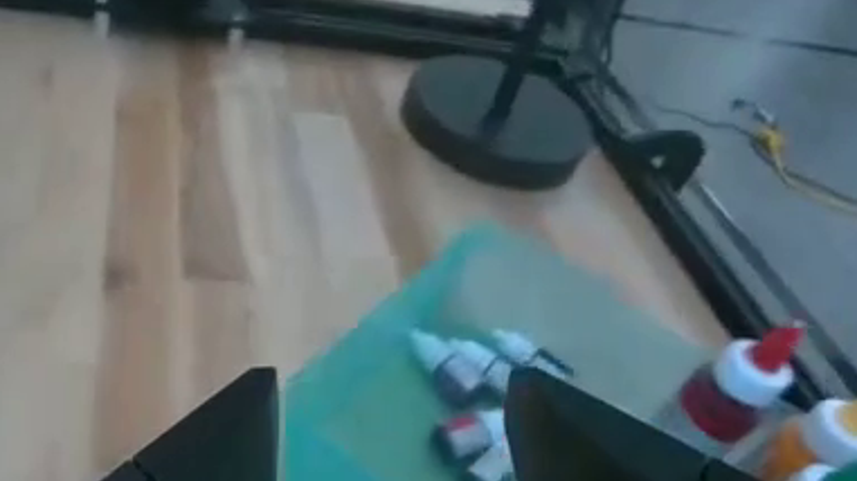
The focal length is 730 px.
**Question:** The bottle at (x=833, y=434) is the target. How far do I shift sideways and vertically to align? No need to be exact. Use a full sentence.
**Answer:** Centering the claw on the bottle at (x=833, y=434) means moving it 201 millimeters right and 115 millimeters down.

**Question:** Still short of the bottle at (x=833, y=434) after the jaws advance 79 millimeters straight ahead? True or false?
**Answer:** True

